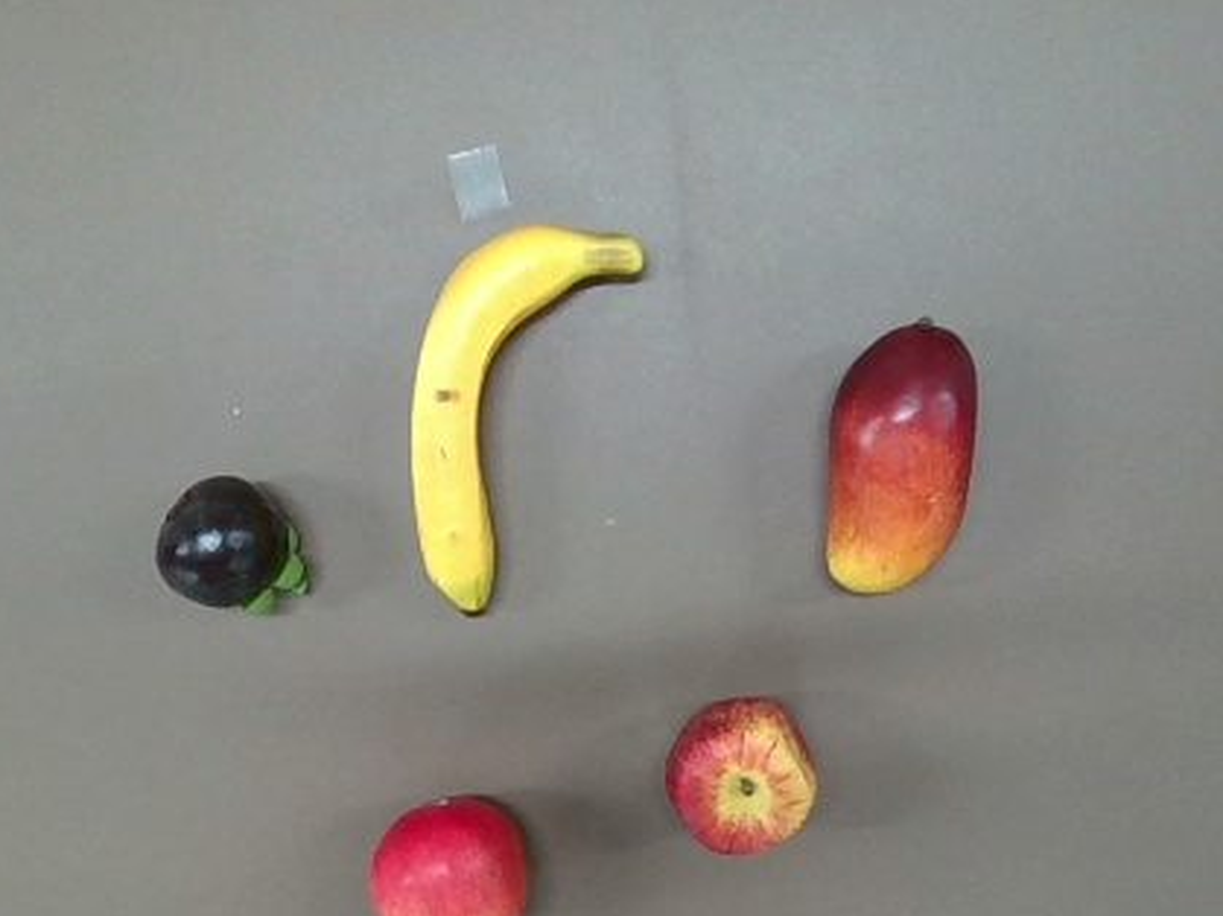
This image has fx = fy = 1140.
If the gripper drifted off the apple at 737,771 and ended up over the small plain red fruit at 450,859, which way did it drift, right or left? Left
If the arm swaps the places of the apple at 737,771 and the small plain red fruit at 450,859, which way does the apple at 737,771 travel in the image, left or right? Left
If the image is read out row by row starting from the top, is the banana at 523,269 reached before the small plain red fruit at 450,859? Yes
